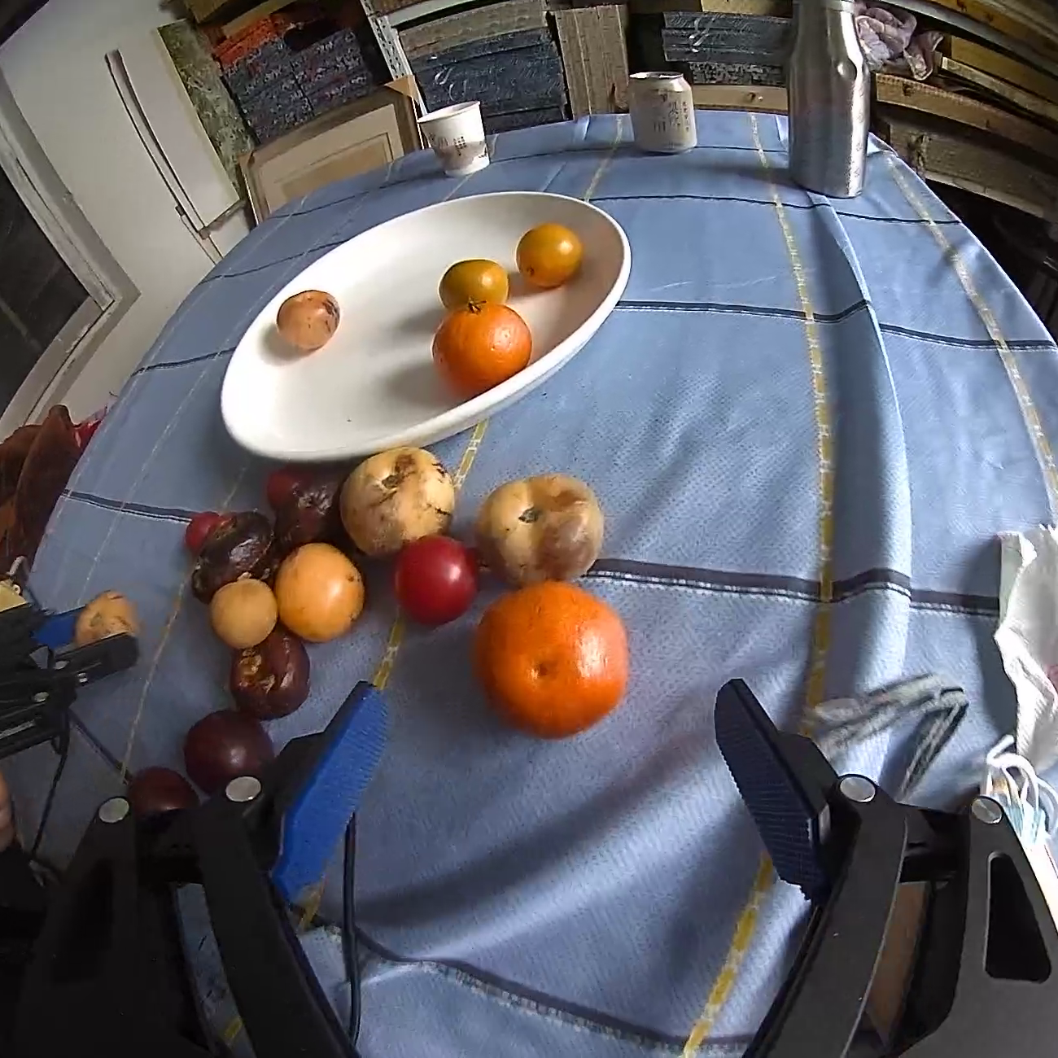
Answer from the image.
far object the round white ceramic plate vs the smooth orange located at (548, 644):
The round white ceramic plate
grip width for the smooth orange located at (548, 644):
4.4 centimetres
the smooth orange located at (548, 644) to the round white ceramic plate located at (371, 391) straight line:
19.1 centimetres
